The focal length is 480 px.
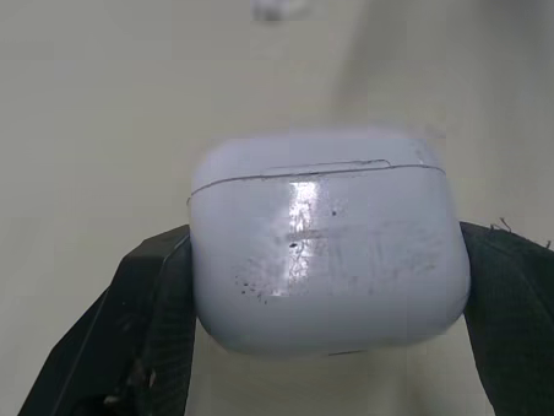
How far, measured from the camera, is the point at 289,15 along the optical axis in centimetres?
27.3

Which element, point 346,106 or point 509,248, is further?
point 346,106

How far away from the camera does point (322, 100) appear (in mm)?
218

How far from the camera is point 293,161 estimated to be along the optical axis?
3.59 inches

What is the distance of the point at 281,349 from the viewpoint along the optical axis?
0.082m

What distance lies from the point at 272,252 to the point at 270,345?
0.051ft

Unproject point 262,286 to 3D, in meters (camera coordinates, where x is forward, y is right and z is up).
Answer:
(0.080, -0.002, -0.013)

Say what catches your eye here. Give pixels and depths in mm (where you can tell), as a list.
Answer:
- earbud case [330, 242]: 83 mm
- table [43, 150]

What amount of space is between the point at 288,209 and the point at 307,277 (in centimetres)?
1.3

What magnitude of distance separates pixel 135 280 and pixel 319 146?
0.042m

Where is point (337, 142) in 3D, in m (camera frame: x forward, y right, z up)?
(0.094, 0.012, 0.013)

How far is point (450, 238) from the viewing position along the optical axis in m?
0.086

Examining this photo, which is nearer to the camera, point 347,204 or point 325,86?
point 347,204

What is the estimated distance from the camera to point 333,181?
88 mm

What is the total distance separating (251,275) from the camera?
81 millimetres

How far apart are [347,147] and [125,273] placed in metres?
0.047

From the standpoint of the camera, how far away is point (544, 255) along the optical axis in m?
0.077

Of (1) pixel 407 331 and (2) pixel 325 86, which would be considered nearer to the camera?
(1) pixel 407 331
